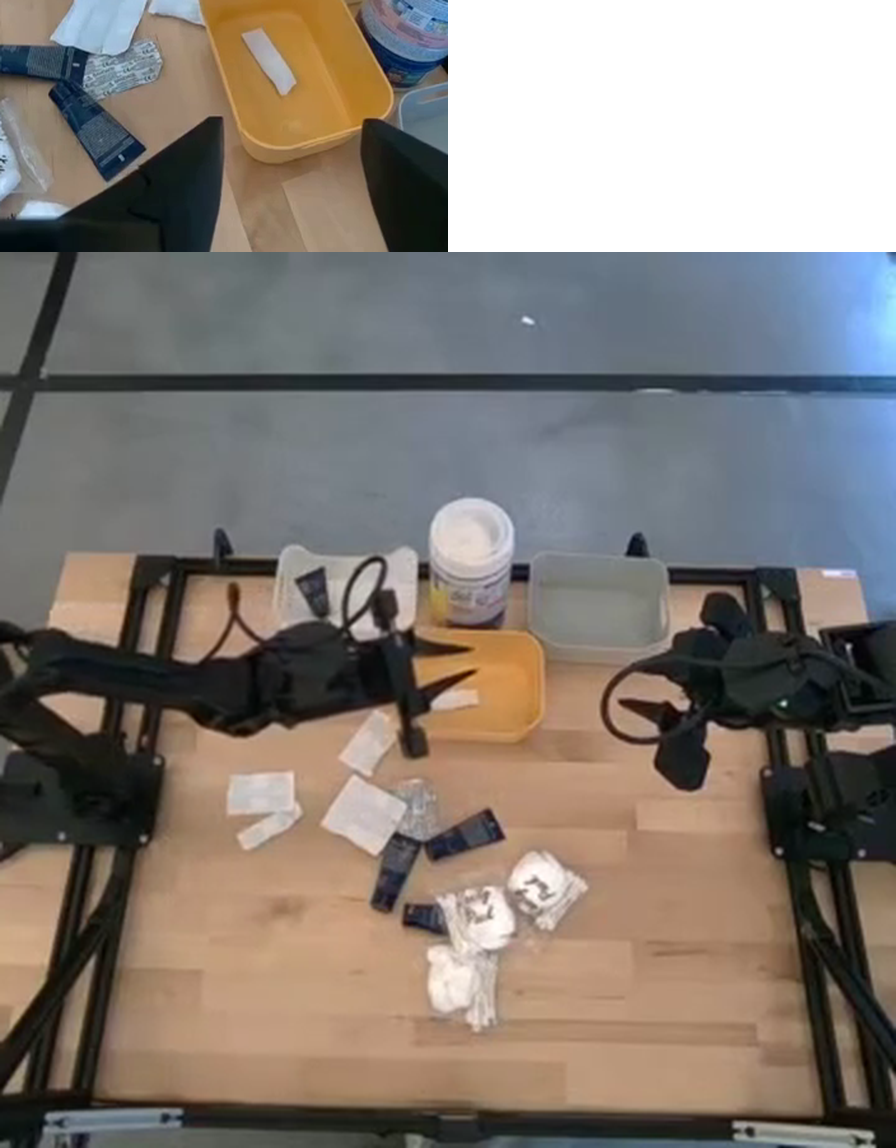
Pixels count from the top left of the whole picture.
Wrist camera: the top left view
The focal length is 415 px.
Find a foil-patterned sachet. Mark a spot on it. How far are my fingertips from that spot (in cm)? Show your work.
Where the fingertips would meet: at (299, 136), depth ≈ 10.9 cm
Foil-patterned sachet: at (123, 69), depth ≈ 44.2 cm
Ahead = object depth − fingertip depth = 44.2 − 10.9 = 33.3 cm
Right of the fingertips ≈ -15.6 cm
Down from the fingertips ≈ -1.5 cm
Straight-line distance = √(ahead² + right² + down²) = √(33.3² + (-15.6)² + (-1.5)²) = 36.8 cm
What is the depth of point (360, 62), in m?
0.411
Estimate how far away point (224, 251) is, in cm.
36.3
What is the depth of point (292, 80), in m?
0.452
